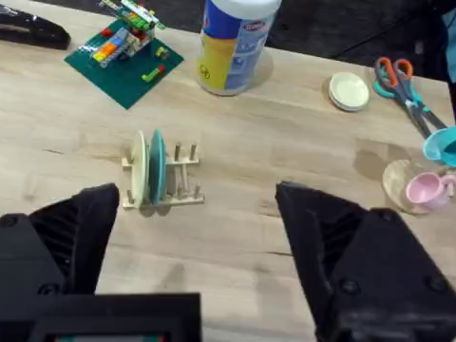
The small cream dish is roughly 8.2 cm across.
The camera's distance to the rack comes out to 57.4 cm.
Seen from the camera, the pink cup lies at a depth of 56.7 cm.
